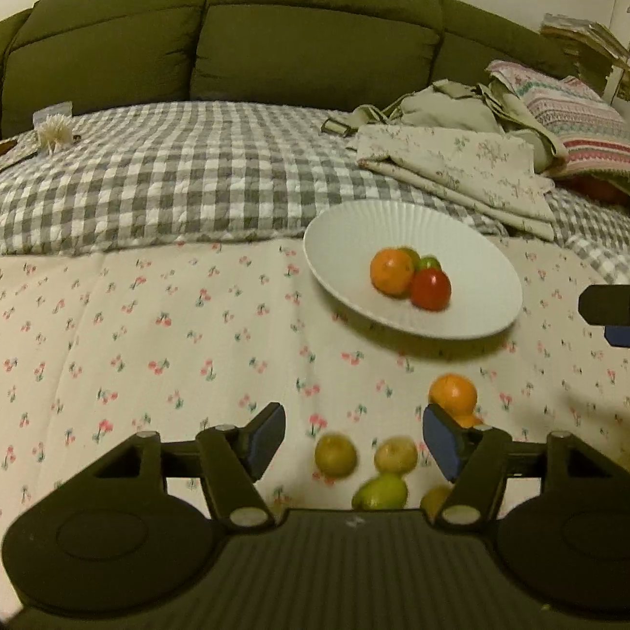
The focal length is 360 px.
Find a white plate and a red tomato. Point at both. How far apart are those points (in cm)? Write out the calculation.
White plate: at (341, 241), depth ≈ 34.9 cm
Red tomato: at (430, 287), depth ≈ 30.4 cm
Offset in the image plane ≈ 9.3 cm
Depth offset = 34.9 − 30.4 = 4.5 cm
Total distance = √(offset in the image plane² + depth offset²) = √(9.3² + 4.5²) = 10.3 cm
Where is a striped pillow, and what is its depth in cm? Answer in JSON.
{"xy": [600, 143], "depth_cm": 51.0}
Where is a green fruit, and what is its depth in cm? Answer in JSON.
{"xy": [387, 491], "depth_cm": 18.5}
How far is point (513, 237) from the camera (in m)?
0.473
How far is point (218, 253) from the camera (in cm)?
33.6
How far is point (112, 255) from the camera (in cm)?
31.2
